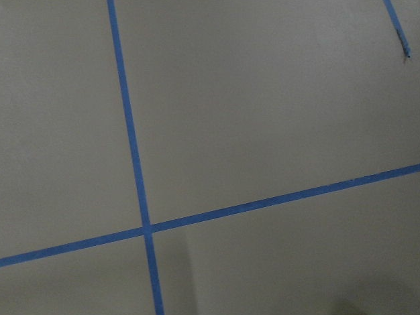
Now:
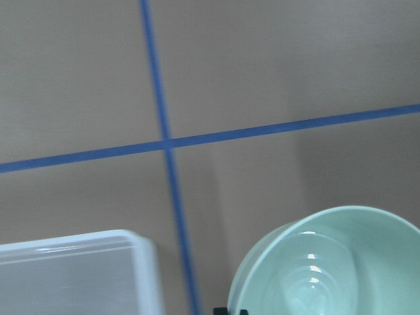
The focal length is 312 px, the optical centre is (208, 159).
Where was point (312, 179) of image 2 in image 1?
[276, 253]
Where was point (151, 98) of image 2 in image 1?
[131, 188]
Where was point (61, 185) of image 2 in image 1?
[55, 274]
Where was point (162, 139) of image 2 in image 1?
[143, 225]
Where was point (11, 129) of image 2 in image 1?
[9, 225]
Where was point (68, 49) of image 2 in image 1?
[56, 149]
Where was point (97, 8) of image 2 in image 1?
[80, 109]
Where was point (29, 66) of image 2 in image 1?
[22, 166]
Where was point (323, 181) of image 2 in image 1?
[286, 254]
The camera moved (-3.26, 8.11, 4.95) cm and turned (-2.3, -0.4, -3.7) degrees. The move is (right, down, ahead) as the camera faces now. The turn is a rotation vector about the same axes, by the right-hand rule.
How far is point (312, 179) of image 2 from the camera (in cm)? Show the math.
Same point in image 1: (276, 253)
Lens distortion: small
Corrected for the turn = (276, 253) rotated by (2.3, 0.4, 3.7) degrees = (272, 244)
Parallax in y = 244 - 179 = 65 px
Pixels from centre = 244 - 159 = 85 px
Depth = (focal length × move down - pixels from centre × move ahead) / parallax = (312 × 8.11 - 85 × 4.95) / 65 = (2530.32 - 420.75) / 65 = 2109.57 / 65 = 32.5 cm
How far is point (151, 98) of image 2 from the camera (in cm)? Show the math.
Same point in image 1: (131, 188)
Lens distortion: small
Corrected for the turn = (131, 188) rotated by (2.3, 0.4, 3.7) degrees = (132, 170)
Parallax in y = 170 - 98 = 72 px
Pixels from centre = 170 - 159 = 11 px
Depth = (focal length × move down - pixels from centre × move ahead) / parallax = (312 × 8.11 - 11 × 4.95) / 72 = (2530.32 - 54.45) / 72 = 2475.87 / 72 = 34.4 cm
